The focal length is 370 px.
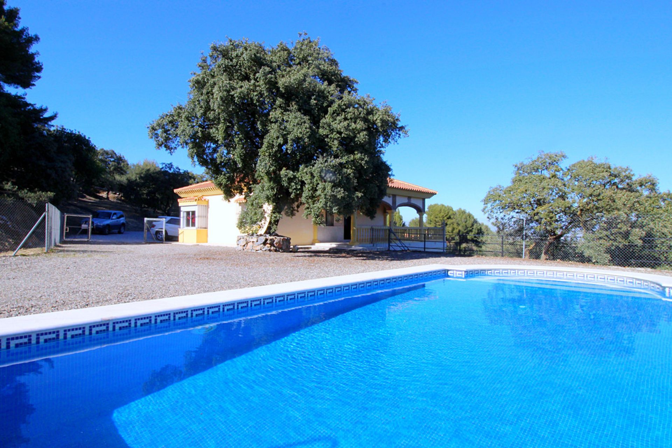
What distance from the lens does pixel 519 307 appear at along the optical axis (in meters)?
8.07

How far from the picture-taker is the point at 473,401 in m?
3.70

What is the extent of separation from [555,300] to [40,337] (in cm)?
984

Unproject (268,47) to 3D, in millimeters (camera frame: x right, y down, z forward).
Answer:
(-2624, -6877, 14312)

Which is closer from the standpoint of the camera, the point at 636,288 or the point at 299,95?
the point at 636,288

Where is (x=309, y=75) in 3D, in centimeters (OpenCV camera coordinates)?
(-96, -531, 1313)

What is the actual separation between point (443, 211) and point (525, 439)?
29.5 m

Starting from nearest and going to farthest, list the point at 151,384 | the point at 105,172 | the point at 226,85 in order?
the point at 151,384 → the point at 226,85 → the point at 105,172

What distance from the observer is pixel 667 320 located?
6.96 m

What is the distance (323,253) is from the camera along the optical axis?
16.8 m

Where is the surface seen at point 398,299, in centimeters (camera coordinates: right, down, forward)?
(146, 178, 865)

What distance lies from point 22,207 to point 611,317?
21.4 m

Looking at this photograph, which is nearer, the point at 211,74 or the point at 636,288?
the point at 636,288

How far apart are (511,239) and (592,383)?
1310 centimetres

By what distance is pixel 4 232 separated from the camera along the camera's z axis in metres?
14.5

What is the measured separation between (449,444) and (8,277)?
372 inches

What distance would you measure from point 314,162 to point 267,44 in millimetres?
5440

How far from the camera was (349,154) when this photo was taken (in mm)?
12758

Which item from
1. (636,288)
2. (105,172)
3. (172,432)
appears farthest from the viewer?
(105,172)

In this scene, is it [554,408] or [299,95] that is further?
[299,95]

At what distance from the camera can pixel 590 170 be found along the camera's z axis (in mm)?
14148

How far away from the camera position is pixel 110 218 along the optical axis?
25.8 m

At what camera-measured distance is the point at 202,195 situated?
21.8 metres
